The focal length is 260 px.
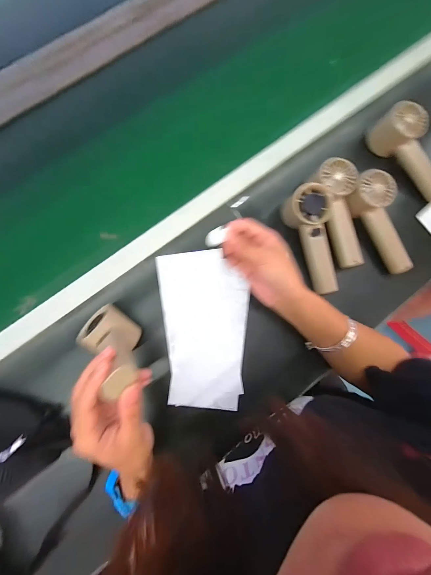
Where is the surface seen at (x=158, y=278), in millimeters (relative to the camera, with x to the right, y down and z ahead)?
(-88, -14, 392)

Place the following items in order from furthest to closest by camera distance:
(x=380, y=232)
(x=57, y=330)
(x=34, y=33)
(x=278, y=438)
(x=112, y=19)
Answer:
(x=34, y=33) → (x=112, y=19) → (x=380, y=232) → (x=57, y=330) → (x=278, y=438)

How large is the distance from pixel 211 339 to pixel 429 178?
17.08 inches

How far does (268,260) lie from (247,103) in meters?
0.337

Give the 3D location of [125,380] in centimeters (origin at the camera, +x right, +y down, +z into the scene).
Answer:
(-8.0, 8.3, 22.8)

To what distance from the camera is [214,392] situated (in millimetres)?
381

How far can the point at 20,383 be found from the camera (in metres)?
0.345

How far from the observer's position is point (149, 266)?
391 millimetres

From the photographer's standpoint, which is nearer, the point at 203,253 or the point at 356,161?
the point at 203,253

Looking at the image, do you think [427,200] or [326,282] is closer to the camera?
[326,282]

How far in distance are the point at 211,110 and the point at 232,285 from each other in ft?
1.098

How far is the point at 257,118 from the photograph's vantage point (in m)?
0.468

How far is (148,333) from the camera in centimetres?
38.5

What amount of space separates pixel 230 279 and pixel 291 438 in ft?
0.716

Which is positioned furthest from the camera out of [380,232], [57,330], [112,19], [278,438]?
[112,19]

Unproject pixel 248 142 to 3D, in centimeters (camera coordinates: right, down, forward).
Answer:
(6.1, -27.2, 48.0)

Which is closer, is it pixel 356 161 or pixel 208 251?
pixel 208 251

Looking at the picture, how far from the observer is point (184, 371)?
0.382m

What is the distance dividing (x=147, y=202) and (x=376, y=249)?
1.346 feet

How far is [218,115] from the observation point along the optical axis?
47.3cm

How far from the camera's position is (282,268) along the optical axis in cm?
30.6

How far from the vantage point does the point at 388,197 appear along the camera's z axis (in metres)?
0.369

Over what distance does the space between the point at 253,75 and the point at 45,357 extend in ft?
1.881
